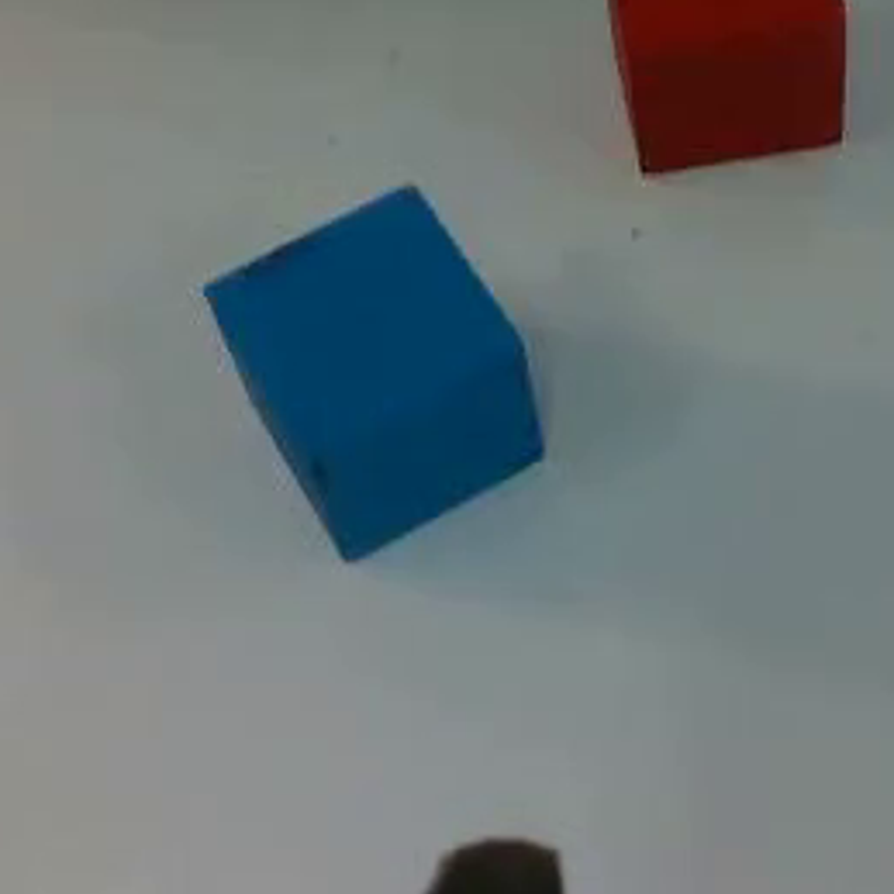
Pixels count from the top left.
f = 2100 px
the blue cube @ (377, 360) depth (from camera): 42 cm
the blue cube @ (377, 360) physical width: 5 cm
